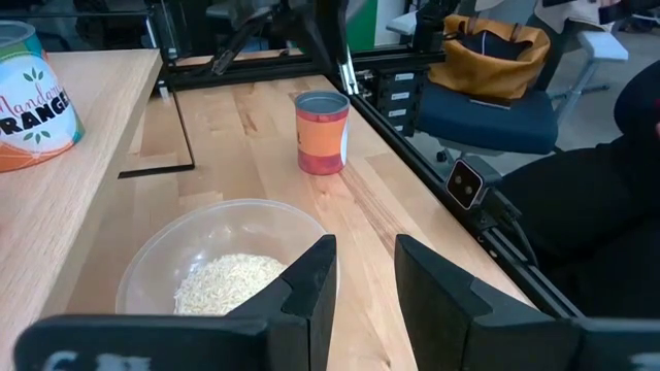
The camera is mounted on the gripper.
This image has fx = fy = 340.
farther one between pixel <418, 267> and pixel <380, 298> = pixel <380, 298>
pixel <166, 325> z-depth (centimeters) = 3.5
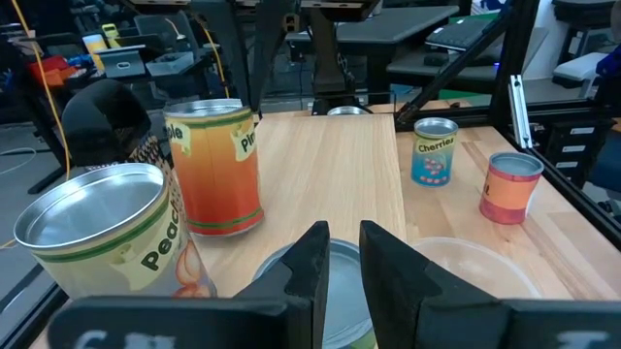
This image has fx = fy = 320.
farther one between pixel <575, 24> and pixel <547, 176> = pixel <575, 24>
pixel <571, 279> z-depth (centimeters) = 36.1
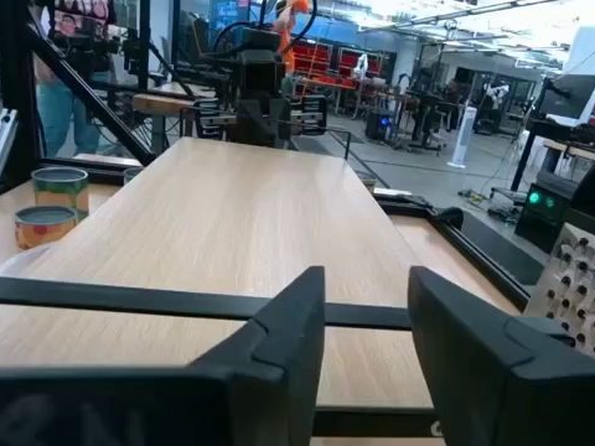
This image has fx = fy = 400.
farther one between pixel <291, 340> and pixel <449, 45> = pixel <449, 45>
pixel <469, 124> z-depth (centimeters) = 410.5
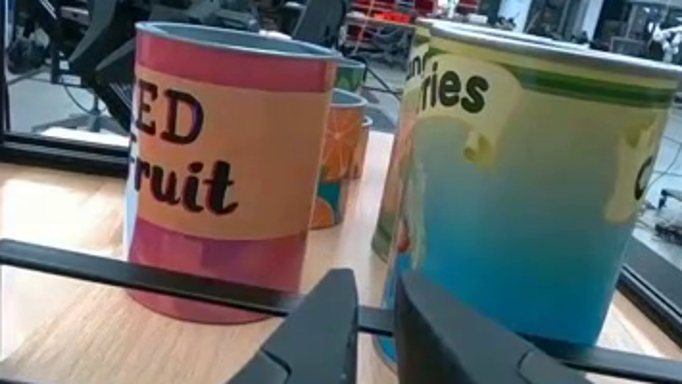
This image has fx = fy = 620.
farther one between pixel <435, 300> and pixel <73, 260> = pixel <73, 260>
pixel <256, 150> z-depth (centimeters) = 18.0
